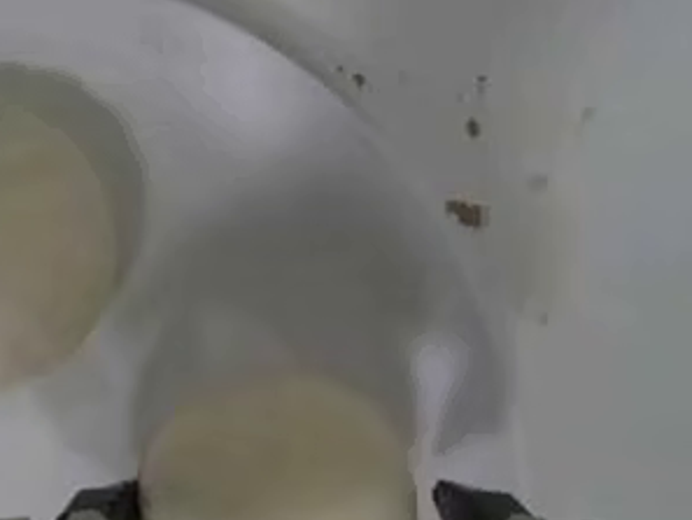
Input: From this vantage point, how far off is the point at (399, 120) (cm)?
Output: around 26.7 cm
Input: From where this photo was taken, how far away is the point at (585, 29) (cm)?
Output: around 29.6 cm
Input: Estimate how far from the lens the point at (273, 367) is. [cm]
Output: around 24.0 cm
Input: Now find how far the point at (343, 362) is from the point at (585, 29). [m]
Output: around 0.153 m
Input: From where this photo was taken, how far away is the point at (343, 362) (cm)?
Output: around 24.8 cm
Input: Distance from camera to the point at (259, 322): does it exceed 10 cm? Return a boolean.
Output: true
